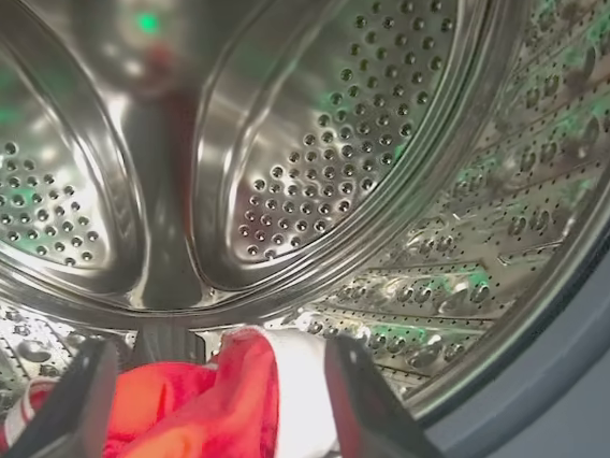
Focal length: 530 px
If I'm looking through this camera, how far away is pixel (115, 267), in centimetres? ~45.5cm
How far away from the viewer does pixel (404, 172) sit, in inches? ~18.0in
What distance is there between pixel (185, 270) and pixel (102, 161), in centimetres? ~11.6cm
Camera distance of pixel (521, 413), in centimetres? ~15.0cm
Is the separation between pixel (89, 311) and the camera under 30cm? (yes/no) no
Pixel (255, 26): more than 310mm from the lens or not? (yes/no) yes
